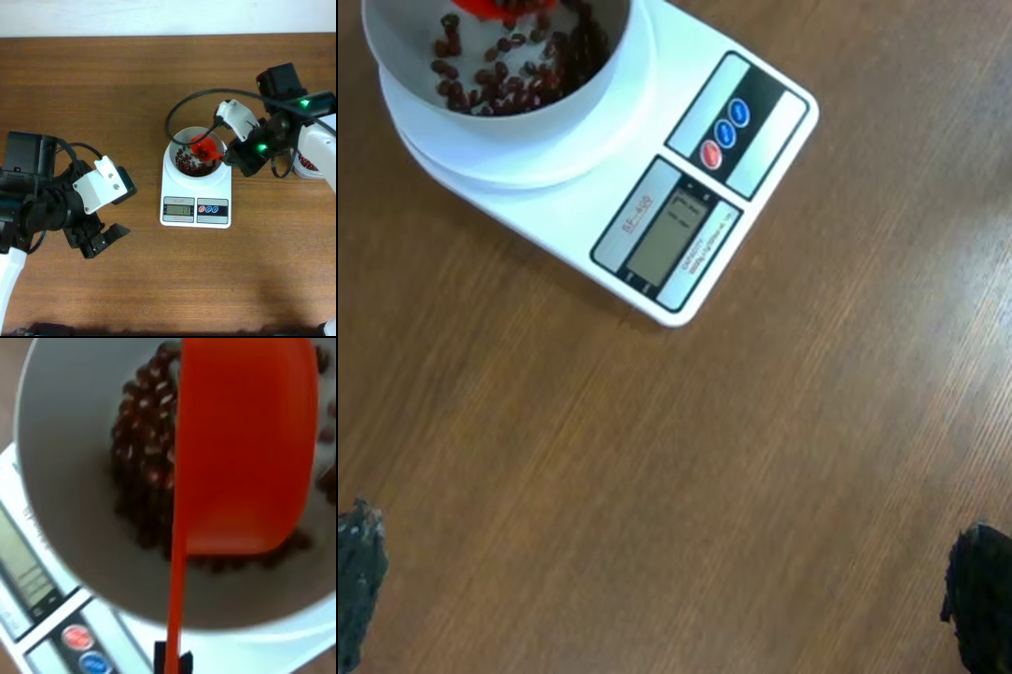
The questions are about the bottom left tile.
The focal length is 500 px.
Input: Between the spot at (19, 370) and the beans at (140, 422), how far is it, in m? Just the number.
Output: 0.110
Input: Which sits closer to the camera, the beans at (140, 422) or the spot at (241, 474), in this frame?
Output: spot at (241, 474)
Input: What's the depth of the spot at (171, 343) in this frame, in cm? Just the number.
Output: 18.2
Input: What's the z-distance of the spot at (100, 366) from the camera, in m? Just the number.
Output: 0.174
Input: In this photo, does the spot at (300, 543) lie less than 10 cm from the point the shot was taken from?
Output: no
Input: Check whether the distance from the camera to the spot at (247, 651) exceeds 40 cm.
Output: no
